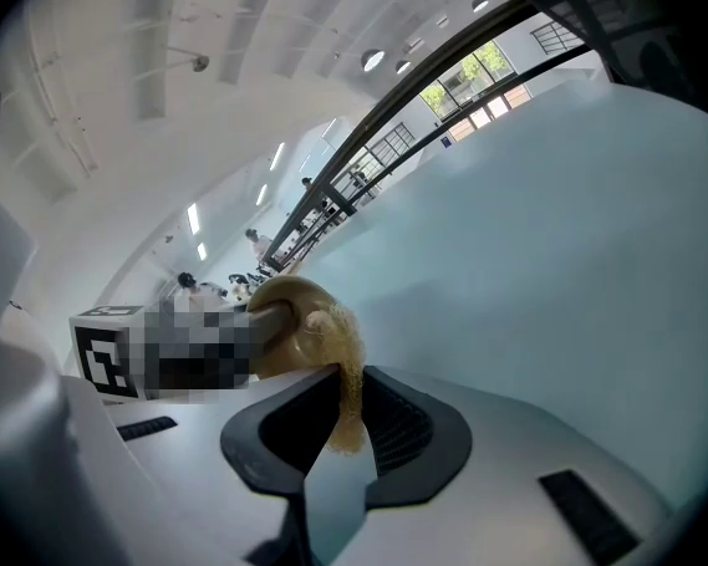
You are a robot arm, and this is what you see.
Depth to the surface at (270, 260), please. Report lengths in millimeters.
2089 mm.
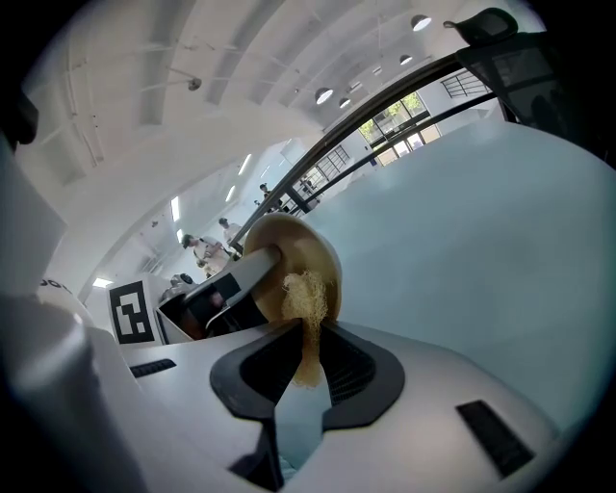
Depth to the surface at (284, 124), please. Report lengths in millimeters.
3665 mm.
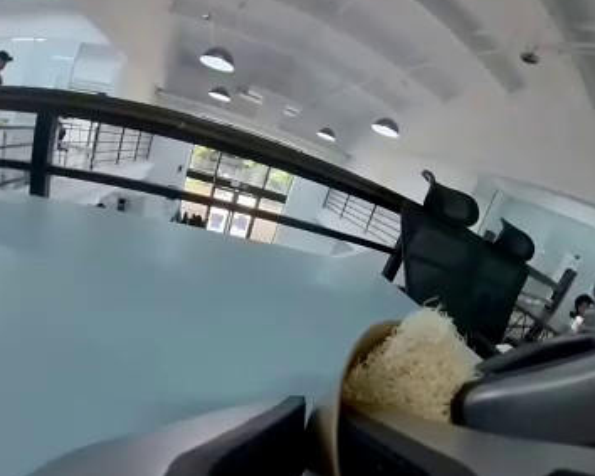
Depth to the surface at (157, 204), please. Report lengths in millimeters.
5956 mm.
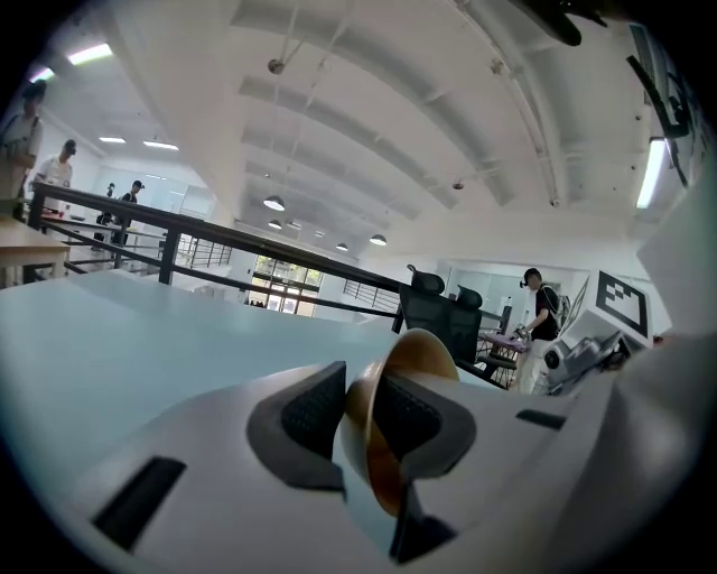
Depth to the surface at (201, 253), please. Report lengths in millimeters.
3762 mm.
